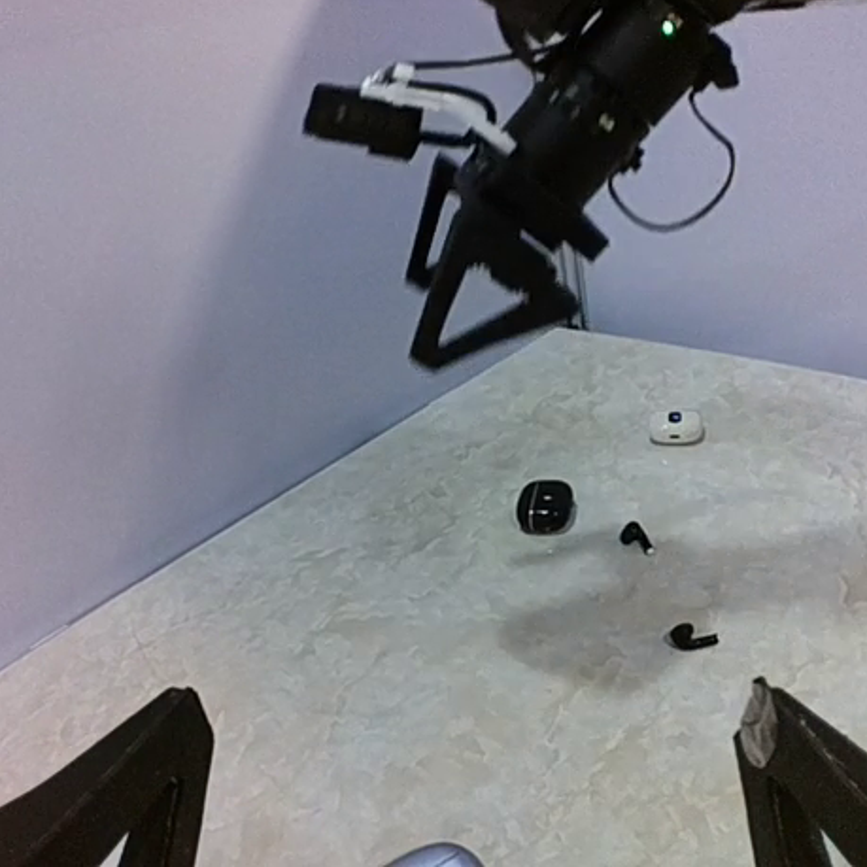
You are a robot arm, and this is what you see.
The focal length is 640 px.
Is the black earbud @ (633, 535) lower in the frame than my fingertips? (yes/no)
no

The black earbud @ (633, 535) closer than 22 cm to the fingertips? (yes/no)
no

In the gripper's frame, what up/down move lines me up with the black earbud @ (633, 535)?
down 20.4 cm

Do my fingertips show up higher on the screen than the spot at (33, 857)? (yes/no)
yes

